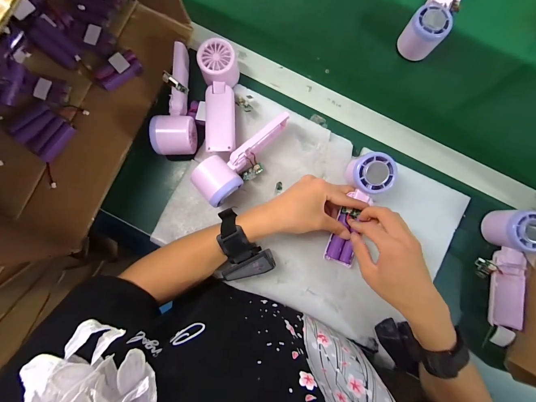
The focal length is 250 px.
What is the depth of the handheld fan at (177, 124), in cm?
38.0
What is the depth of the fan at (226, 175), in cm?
36.7
